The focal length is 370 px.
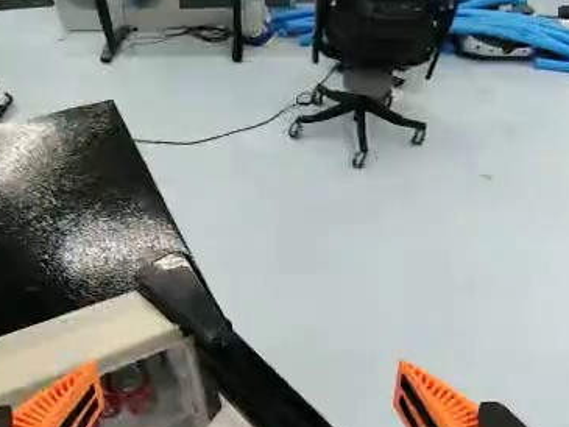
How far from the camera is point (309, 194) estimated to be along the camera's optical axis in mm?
1718

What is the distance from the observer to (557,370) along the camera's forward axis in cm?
113.5

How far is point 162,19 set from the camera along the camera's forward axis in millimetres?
2939

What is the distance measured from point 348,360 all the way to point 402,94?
1.829 m

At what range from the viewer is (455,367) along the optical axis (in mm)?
1120

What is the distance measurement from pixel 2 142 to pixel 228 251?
3.343 ft

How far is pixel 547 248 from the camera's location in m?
1.538

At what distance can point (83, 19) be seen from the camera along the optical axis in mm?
2953

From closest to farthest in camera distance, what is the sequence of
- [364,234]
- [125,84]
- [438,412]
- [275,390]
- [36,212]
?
1. [438,412]
2. [275,390]
3. [36,212]
4. [364,234]
5. [125,84]

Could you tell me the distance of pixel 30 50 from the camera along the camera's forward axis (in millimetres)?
2744

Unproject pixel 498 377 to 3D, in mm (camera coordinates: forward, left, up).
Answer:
(1103, -635, -490)

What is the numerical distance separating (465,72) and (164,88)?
6.274 ft

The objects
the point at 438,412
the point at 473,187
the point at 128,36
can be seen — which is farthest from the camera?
the point at 128,36

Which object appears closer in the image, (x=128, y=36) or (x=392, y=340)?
(x=392, y=340)

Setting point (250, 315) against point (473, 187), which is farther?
point (473, 187)

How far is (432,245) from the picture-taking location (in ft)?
4.971

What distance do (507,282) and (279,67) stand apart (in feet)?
6.363

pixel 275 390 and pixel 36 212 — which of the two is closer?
pixel 275 390

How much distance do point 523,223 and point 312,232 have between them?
33.75 inches

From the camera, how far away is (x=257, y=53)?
2844mm

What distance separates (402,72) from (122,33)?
77.76 inches

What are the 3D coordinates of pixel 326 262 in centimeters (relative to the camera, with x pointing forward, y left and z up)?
(141.6, -15.5, -18.8)

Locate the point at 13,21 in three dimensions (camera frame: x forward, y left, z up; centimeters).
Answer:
(318.9, 224.1, 157.6)
